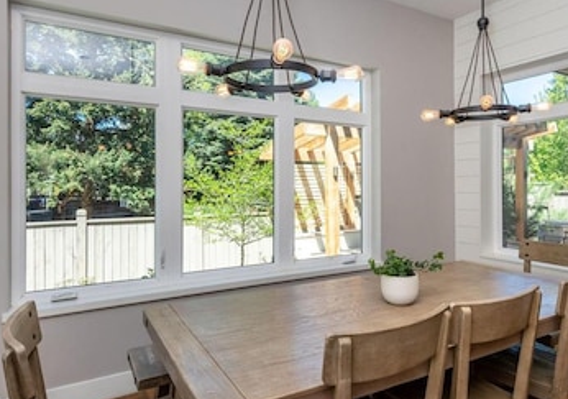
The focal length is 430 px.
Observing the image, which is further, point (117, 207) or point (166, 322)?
point (117, 207)

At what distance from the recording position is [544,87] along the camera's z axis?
364 cm

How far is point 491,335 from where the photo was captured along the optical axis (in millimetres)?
1396

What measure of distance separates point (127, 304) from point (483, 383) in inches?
82.7

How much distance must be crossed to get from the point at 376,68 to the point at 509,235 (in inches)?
79.2

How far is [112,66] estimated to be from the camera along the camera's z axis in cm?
289

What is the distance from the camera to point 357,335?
1134 millimetres

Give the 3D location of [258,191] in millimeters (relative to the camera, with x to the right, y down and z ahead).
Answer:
(-177, -59, 3365)

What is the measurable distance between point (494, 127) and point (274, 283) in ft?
8.44

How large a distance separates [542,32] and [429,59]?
3.20 ft

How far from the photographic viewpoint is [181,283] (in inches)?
119

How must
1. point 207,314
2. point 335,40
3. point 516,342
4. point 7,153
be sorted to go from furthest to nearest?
point 335,40 > point 7,153 > point 207,314 > point 516,342

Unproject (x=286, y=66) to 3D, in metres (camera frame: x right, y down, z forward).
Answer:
(0.02, -0.52, 1.69)

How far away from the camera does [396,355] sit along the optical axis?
1193mm

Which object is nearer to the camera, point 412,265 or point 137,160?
point 412,265

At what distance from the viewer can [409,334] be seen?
1.20 metres

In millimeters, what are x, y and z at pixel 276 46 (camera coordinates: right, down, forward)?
(-17, -550, 1576)

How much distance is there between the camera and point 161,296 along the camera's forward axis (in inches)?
113

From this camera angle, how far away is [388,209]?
378 centimetres

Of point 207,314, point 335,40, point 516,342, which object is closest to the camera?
point 516,342

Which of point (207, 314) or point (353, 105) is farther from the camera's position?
point (353, 105)

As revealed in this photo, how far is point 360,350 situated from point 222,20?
265 cm

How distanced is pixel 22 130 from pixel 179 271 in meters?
1.27
